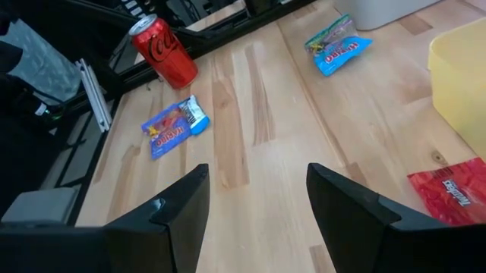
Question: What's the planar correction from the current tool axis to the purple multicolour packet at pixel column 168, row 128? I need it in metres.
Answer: left by 0.129 metres, then down by 0.072 metres

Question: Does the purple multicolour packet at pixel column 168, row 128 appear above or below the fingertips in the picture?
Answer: above

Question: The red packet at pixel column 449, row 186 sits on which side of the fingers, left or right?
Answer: right

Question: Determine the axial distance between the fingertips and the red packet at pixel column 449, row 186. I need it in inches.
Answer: roughly 2.6 inches

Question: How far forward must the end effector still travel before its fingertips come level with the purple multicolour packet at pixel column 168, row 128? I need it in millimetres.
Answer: roughly 277 millimetres

